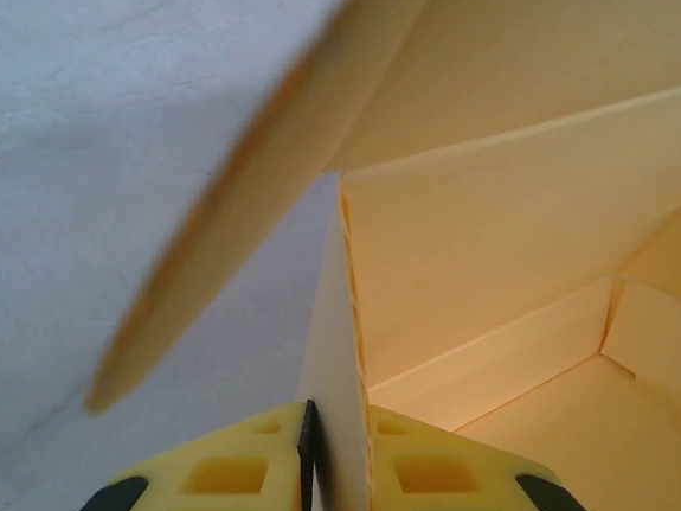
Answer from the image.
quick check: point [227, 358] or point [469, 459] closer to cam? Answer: point [469, 459]
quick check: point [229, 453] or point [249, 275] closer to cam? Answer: point [229, 453]
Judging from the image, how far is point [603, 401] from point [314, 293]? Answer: about 12.5 cm
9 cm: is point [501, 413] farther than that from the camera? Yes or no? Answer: yes
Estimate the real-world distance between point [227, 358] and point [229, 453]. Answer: about 10.4 cm
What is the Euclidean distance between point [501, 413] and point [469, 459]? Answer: about 13.2 cm
